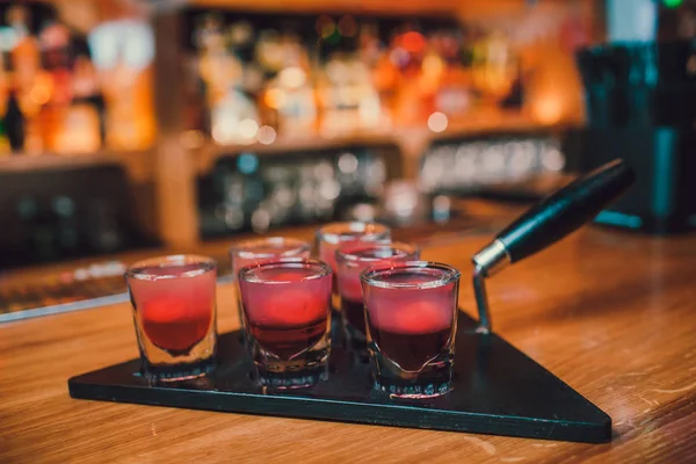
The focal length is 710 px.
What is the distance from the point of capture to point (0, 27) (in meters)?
2.32

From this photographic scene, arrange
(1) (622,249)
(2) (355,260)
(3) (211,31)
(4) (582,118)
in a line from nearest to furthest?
1. (2) (355,260)
2. (1) (622,249)
3. (3) (211,31)
4. (4) (582,118)

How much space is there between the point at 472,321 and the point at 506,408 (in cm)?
23

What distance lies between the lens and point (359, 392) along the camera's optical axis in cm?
59

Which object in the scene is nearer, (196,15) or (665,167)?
(665,167)

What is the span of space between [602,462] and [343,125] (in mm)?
2387

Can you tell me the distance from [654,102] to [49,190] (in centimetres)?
208

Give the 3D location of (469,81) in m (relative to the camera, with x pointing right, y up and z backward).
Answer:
(0.55, 0.68, -3.25)

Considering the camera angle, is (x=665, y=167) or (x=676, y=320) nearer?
(x=676, y=320)

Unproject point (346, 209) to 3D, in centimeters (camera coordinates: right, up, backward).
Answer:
(-1, 9, -277)

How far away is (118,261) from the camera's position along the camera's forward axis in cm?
167

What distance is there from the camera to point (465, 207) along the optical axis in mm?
2021

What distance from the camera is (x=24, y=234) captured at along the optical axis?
2477mm

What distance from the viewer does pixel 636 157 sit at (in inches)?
50.3

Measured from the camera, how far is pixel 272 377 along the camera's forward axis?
62cm

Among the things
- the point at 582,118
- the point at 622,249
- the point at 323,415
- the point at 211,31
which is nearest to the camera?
the point at 323,415

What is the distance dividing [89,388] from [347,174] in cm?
213

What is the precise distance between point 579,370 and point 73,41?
2.25 meters

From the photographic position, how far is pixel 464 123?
298 centimetres

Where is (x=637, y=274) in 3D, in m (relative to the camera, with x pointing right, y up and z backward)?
(0.41, -0.06, -1.02)

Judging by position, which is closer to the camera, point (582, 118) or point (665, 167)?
point (665, 167)

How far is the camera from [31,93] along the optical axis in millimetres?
2330

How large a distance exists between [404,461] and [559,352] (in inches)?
10.8
